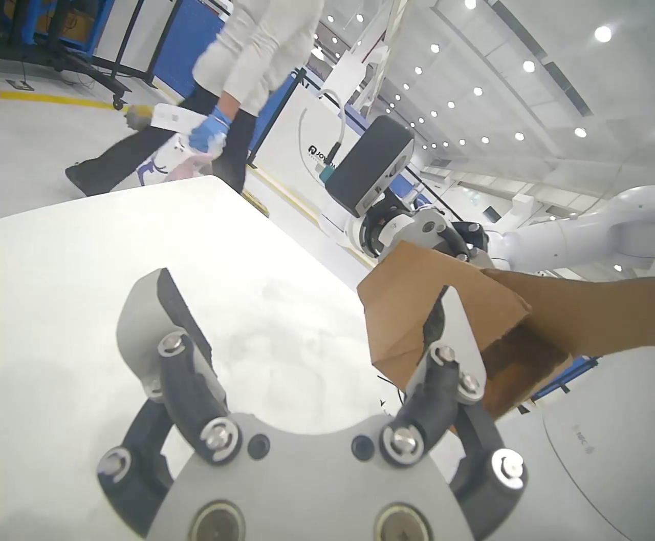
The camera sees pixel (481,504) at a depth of 54mm.
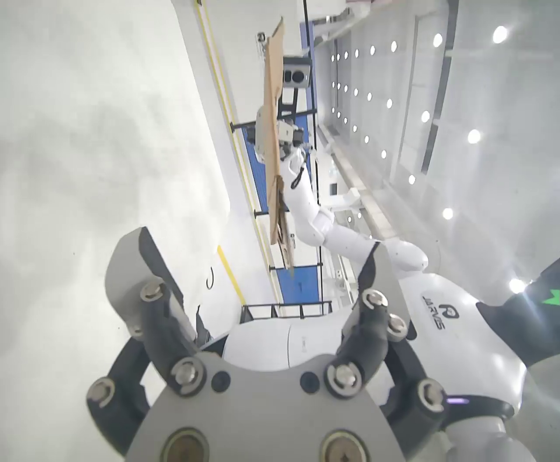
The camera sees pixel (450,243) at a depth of 4230mm.
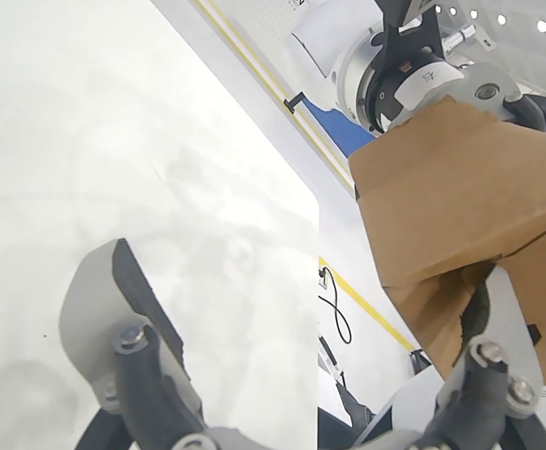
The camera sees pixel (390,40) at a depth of 188mm.
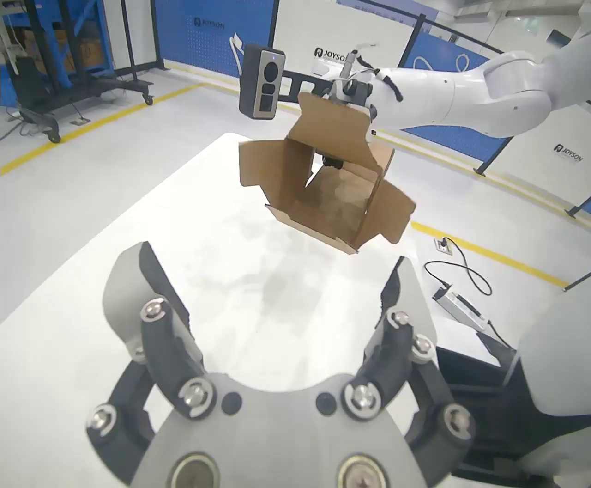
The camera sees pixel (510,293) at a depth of 1397mm.
